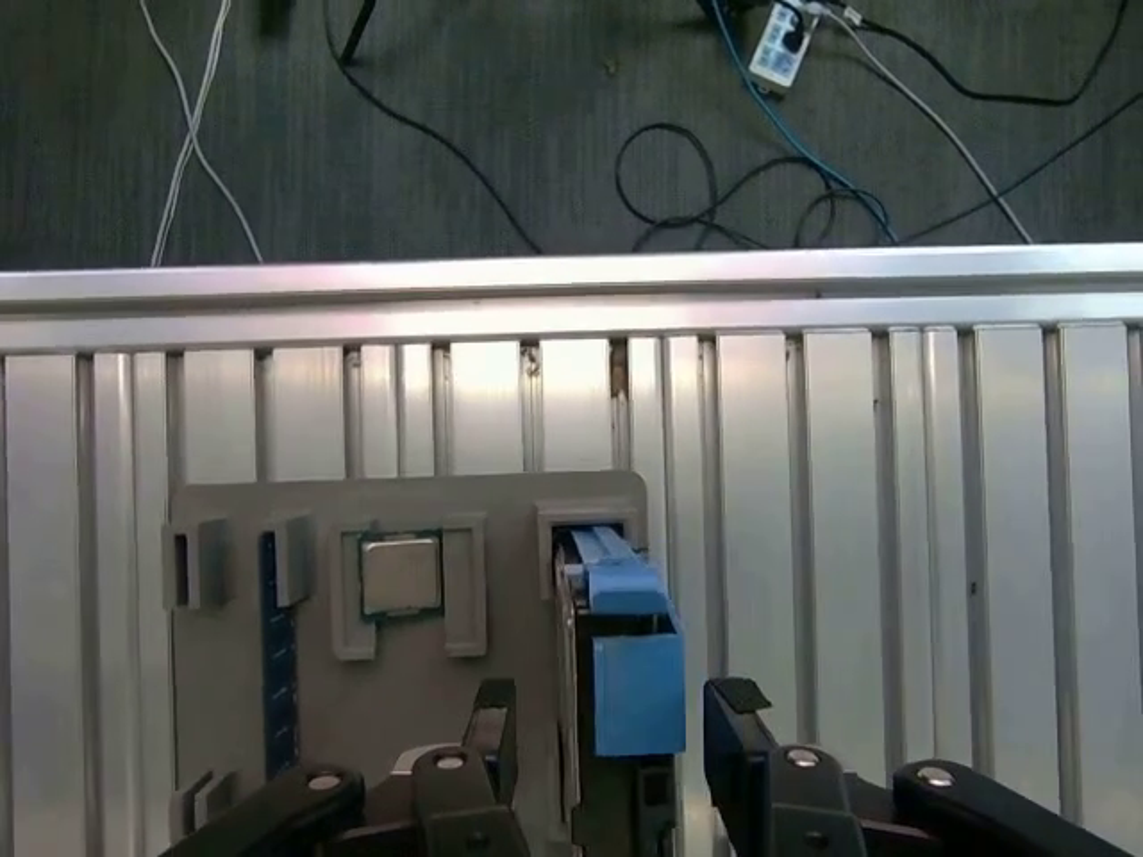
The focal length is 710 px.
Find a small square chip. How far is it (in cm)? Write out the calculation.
Location: (400, 575)
Edges: (400, 534), (400, 615)
Apparent size = 615 - 534 = 81 px
True size ≈ 3.4 cm
Depth = focal length · true size / apparent size = 710 · 3.4 / 81 = 29.8 cm
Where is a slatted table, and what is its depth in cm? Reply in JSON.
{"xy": [929, 536], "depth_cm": 32.3}
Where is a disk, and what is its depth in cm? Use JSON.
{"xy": [627, 672], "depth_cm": 15.8}
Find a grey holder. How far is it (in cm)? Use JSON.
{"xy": [511, 509], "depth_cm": 30.8}
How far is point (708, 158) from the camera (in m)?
1.17
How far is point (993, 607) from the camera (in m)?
0.32
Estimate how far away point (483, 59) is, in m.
1.16
